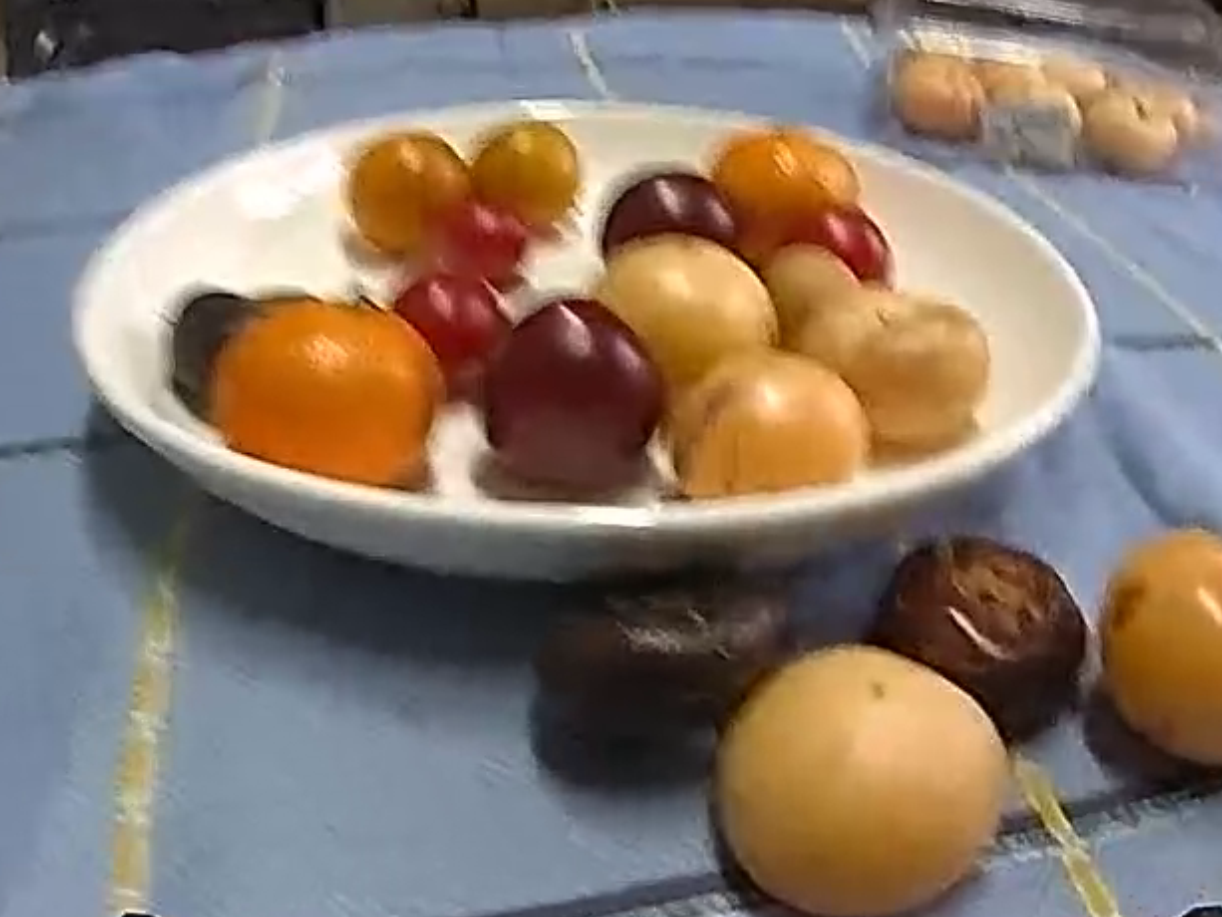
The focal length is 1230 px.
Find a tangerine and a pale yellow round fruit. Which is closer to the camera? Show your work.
Tangerine: pixel (325, 385), depth ≈ 23.2 cm
Pale yellow round fruit: pixel (862, 782), depth ≈ 17.9 cm
Depths: 17.9 < 23.2
Answer: pale yellow round fruit
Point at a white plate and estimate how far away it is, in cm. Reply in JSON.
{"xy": [991, 262], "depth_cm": 34.3}
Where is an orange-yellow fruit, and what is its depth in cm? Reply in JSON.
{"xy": [1207, 644], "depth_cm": 20.3}
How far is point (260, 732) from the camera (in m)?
0.21
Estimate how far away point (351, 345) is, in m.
0.24
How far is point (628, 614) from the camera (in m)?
0.20
